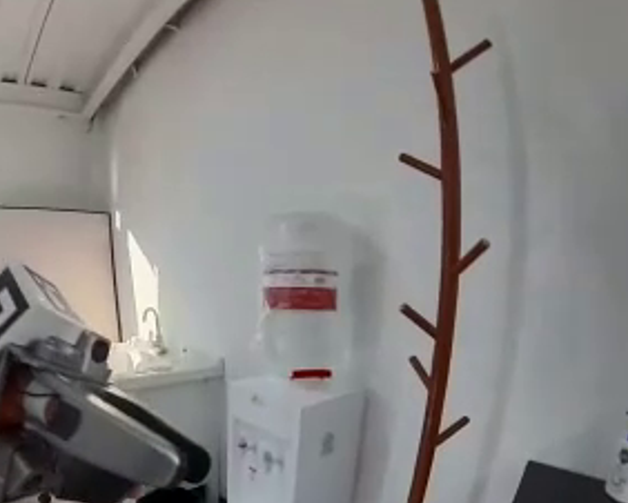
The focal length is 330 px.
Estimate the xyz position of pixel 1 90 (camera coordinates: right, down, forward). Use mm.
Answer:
(-2487, -1629, 2177)

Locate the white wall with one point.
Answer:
(437,274)

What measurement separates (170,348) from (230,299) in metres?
0.604

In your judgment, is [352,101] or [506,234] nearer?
[506,234]

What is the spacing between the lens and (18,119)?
2.342 metres

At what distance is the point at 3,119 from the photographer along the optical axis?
7.348 ft

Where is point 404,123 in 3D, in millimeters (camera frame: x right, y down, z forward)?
(253, -360, 986)

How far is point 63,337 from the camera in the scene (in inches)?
6.85

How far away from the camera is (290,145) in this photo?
1251 millimetres

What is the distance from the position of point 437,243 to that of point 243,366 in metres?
0.853

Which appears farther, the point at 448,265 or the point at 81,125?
the point at 81,125

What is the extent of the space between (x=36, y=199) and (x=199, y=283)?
6.637ft

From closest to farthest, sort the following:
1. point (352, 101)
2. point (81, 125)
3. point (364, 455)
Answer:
point (364, 455)
point (352, 101)
point (81, 125)

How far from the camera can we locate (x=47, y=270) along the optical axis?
1.964 metres

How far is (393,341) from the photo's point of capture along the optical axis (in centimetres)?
91.5

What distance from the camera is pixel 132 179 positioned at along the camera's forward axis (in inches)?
85.83

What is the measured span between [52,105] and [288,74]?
8.543 ft

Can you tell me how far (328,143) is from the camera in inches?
45.20
